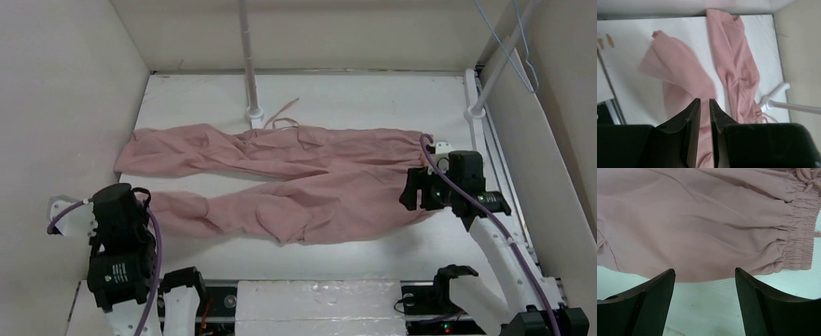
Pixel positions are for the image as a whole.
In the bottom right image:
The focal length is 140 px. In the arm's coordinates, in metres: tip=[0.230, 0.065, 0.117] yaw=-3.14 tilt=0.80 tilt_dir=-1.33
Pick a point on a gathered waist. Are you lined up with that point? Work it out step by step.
Gathered waist: pixel (798, 238)
Spot straight below the gripper: (718, 259)
Offset right in the image ≈ 0.116 m
Offset up in the image ≈ 0.034 m
Image right, in the arm's axes = (cos(yaw), sin(yaw)) = (cos(-3.14), sin(-3.14)) = (-1.000, -0.002)
Image up, in the arm's axes = (-sin(yaw), cos(yaw)) = (0.002, -1.000)
Move = offset right × image right + offset up × image up = 0.116 × (-1.000, -0.002) + 0.034 × (0.002, -1.000) = (-0.116, -0.034) m
New position = tip + move = (0.230, 0.065) + (-0.116, -0.034) = (0.114, 0.031) m
Length of the move = √((-0.116)² + (-0.034)²) = 0.121 m
Lined up (within 0.02 m)? 0.121 ≥ 0.02, so no
